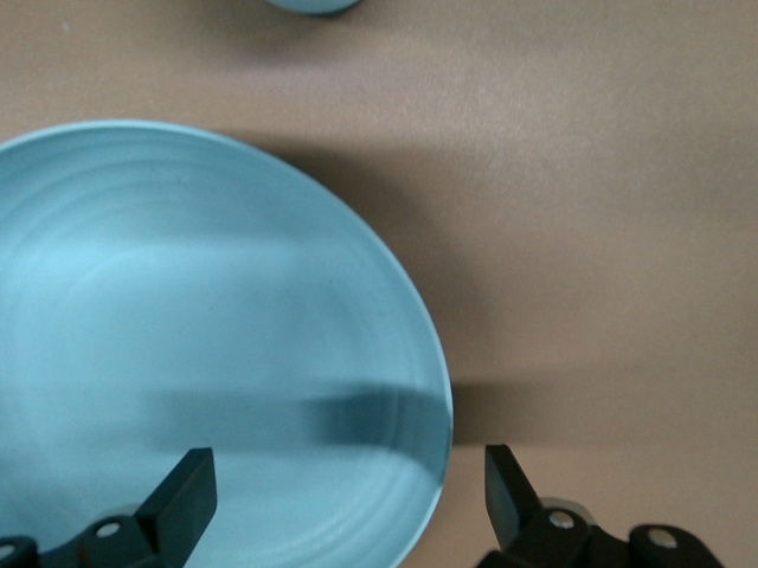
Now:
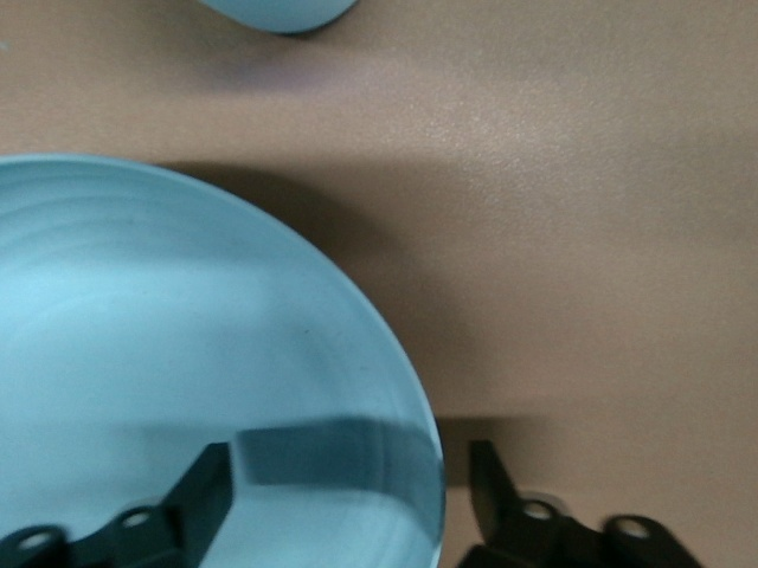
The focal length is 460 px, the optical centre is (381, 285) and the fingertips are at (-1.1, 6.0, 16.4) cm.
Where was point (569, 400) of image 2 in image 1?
[573, 365]
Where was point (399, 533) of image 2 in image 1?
[403, 479]
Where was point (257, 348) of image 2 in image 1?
[289, 305]
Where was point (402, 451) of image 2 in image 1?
[415, 413]
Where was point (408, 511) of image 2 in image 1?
[413, 462]
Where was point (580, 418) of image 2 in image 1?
[585, 383]
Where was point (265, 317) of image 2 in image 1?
[298, 274]
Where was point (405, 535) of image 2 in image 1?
[408, 481]
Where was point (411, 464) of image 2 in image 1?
[423, 423]
